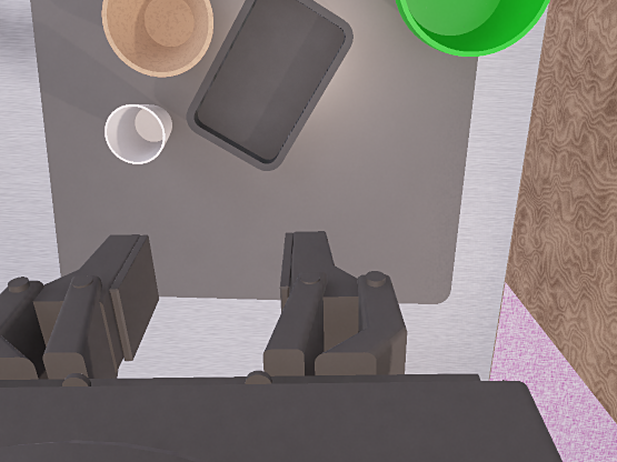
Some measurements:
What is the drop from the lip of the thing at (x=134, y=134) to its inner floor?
about 5.2cm
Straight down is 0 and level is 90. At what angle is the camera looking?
about 19 degrees
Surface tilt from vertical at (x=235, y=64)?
about 90 degrees
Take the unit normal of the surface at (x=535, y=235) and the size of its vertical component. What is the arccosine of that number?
about 90 degrees
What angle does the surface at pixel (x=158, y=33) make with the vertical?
about 89 degrees
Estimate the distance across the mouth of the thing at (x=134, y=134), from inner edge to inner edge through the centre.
about 4.4cm
